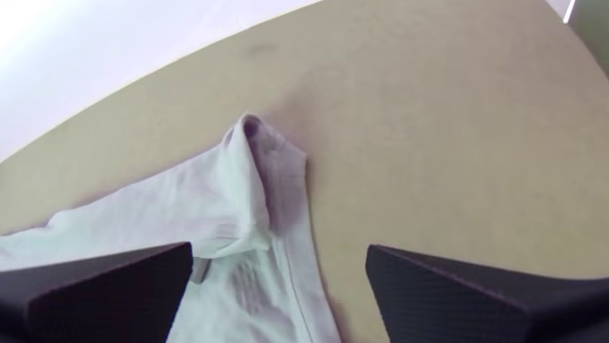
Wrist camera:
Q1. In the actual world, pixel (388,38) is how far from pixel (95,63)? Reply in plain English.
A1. Straight line: 34.2 cm.

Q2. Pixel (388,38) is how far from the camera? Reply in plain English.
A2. Depth: 30.8 cm.

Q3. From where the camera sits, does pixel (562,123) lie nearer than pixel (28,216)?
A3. Yes

